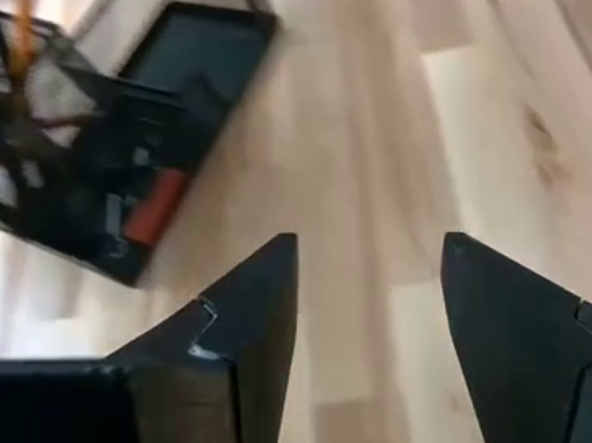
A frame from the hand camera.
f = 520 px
which way to nudge the arm for the organizer at x=104, y=152, left or right
Answer: Left
How far must you still advance to be level with the organizer at x=104, y=152? In centimetres, please. Round it.
Answer: 21 cm
